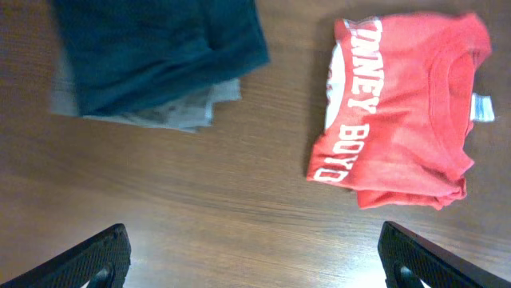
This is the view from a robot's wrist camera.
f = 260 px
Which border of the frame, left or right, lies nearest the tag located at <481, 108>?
right
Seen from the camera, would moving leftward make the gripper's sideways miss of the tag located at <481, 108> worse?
yes
